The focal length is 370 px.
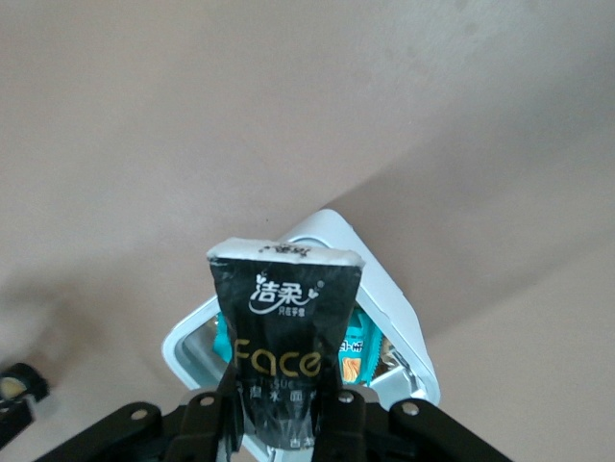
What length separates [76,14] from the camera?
0.330 metres

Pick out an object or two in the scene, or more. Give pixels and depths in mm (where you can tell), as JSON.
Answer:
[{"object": "wrapper", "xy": [285, 338], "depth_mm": 112}, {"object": "bin", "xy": [384, 288]}]

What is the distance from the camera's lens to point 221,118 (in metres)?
0.335

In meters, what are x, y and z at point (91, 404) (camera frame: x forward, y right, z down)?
(0.453, -0.268, 0.212)

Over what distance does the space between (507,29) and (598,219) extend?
0.172 m

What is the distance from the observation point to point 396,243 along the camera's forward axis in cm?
34.0

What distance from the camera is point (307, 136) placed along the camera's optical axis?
327mm

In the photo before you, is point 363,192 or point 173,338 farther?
point 363,192

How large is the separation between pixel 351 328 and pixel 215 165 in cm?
19.7

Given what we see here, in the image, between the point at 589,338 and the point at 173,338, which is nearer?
the point at 173,338

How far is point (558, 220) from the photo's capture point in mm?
313

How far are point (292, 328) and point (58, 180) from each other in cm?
37.6

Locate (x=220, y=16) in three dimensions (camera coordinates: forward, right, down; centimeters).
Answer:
(31.2, -7.5, -18.2)

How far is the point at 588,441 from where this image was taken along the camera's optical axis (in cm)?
36.1

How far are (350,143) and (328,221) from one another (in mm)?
79

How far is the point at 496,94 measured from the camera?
295mm

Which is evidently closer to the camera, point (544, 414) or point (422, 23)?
point (422, 23)

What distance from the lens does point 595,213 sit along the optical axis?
1.006 feet
